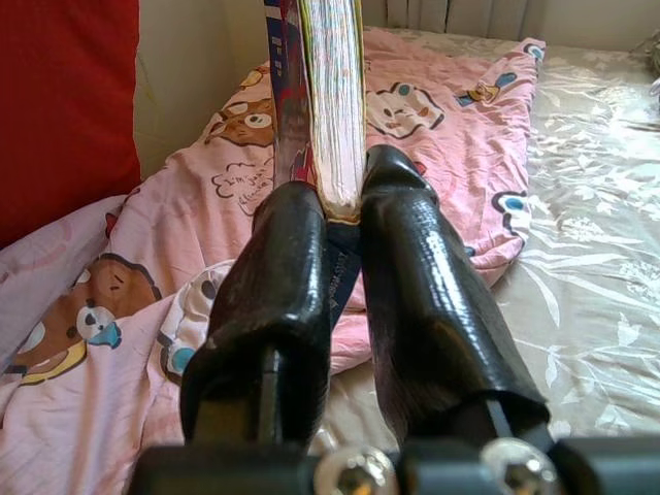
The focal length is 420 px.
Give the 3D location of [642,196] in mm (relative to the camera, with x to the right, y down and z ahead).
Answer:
(535, -82, 683)

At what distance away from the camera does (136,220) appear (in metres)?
0.60

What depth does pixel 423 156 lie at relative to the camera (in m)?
0.73

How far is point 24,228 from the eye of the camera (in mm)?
562

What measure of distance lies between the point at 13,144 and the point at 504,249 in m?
0.62

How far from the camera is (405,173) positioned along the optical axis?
3.34 inches

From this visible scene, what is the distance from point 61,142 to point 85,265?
165 millimetres

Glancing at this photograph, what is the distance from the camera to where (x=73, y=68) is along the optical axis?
49.2 cm

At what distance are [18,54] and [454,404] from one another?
547 millimetres

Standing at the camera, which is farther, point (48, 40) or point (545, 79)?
point (545, 79)

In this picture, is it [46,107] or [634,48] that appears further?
[634,48]

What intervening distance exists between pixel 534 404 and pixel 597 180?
2.615 feet

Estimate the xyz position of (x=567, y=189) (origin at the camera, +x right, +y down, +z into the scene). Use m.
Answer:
(0.417, -0.096, 0.701)

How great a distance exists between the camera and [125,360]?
1.325ft

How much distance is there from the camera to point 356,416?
432mm

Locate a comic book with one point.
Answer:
[328, 104]

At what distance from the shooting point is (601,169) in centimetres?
73.8

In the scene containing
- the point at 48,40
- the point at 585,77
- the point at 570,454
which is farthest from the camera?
the point at 585,77
